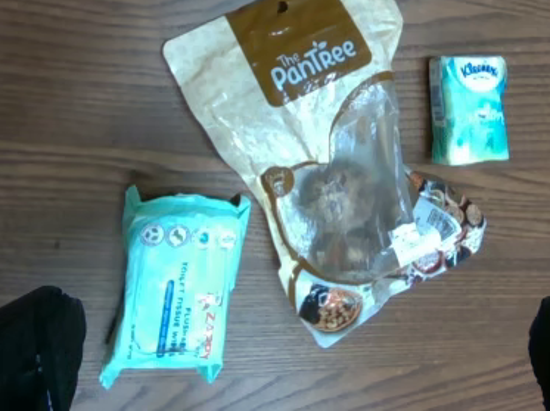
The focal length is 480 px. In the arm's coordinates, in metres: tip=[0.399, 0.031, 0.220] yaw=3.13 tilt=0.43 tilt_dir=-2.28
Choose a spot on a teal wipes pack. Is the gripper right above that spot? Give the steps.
Teal wipes pack: pixel (185, 229)
Going straight down, the gripper lands at: (202, 153)
Error right in the image ≈ -0.014 m
Error up in the image ≈ -0.043 m
Image right, in the arm's axes = (cos(yaw), sin(yaw)) = (cos(3.13), sin(3.13)) = (-1.000, 0.012)
Image up, in the arm's axes = (-sin(yaw), cos(yaw)) = (-0.012, -1.000)
Move = error right * image right + error up * image up = -0.014 * (-1.000, 0.012) + (-0.043) * (-0.012, -1.000) = (0.015, 0.043) m
Target = tip + move = (0.399, 0.031) + (0.015, 0.043) = (0.414, 0.074) m
Distance to move = sqrt(0.015^2 + 0.043^2) = 0.046 m
Lined up (within 0.02 m)? 0.046 >= 0.02, so no
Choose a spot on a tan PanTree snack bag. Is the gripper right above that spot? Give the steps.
Tan PanTree snack bag: pixel (282, 69)
Going straight down, the gripper lands at: (202, 153)
Error right in the image ≈ 0.044 m
Error up in the image ≈ 0.054 m
Image right, in the arm's axes = (cos(yaw), sin(yaw)) = (cos(3.13), sin(3.13)) = (-1.000, 0.012)
Image up, in the arm's axes = (-sin(yaw), cos(yaw)) = (-0.012, -1.000)
Move = error right * image right + error up * image up = 0.044 * (-1.000, 0.012) + 0.054 * (-0.012, -1.000) = (-0.045, -0.053) m
Target = tip + move = (0.399, 0.031) + (-0.045, -0.053) = (0.354, -0.022) m
Distance to move = sqrt((-0.045)^2 + (-0.053)^2) = 0.070 m
Lined up (within 0.02 m)? 0.070 >= 0.02, so no
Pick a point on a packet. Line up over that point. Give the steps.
Packet: pixel (466, 77)
Going straight down, the gripper lands at: (202, 153)
Error right in the image ≈ 0.172 m
Error up in the image ≈ 0.052 m
Image right, in the arm's axes = (cos(yaw), sin(yaw)) = (cos(3.13), sin(3.13)) = (-1.000, 0.012)
Image up, in the arm's axes = (-sin(yaw), cos(yaw)) = (-0.012, -1.000)
Move = error right * image right + error up * image up = 0.172 * (-1.000, 0.012) + 0.052 * (-0.012, -1.000) = (-0.173, -0.050) m
Target = tip + move = (0.399, 0.031) + (-0.173, -0.050) = (0.226, -0.019) m
Distance to move = sqrt((-0.173)^2 + (-0.050)^2) = 0.180 m
Lined up before moving (within 0.02 m)? 0.180 >= 0.02, so no
